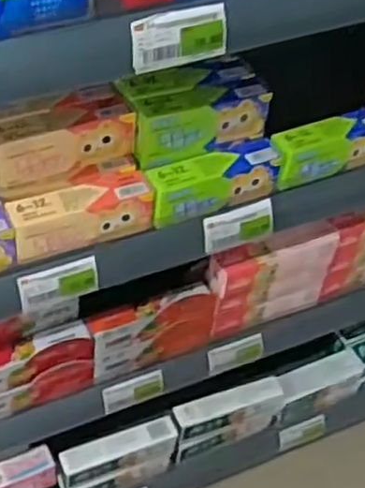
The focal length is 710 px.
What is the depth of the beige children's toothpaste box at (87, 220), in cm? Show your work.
Edges: (13, 230), (153, 192)
True span ≈ 14.3 cm
Span in the image = sqrt((153 - 13)^2 + (230 - 192)^2) = 145 px
Depth = focal length * true span / span in the image = 710 * 14.3 / 145 = 70.0 cm
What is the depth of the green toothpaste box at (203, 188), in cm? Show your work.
Edges: (153, 198), (280, 161)
True span ≈ 13.6 cm
Span in the image = sqrt((280 - 153)^2 + (198 - 161)^2) = 132 px
Depth = focal length * true span / span in the image = 710 * 13.6 / 132 = 73.2 cm
